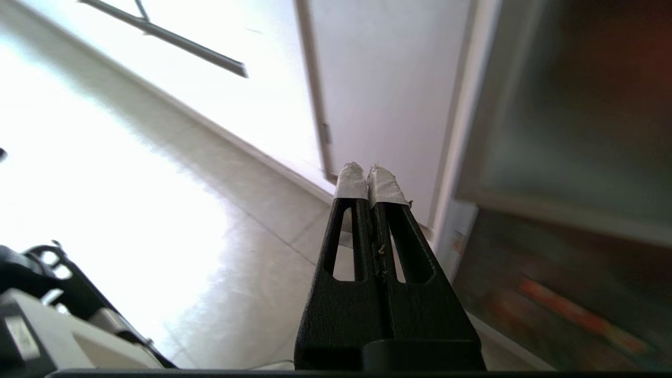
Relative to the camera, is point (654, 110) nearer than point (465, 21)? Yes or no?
yes
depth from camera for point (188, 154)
Close to 7 ft.
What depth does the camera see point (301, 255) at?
I'd estimate 5 ft.
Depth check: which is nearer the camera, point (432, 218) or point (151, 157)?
Looks like point (432, 218).
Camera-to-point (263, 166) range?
6 ft from the camera.
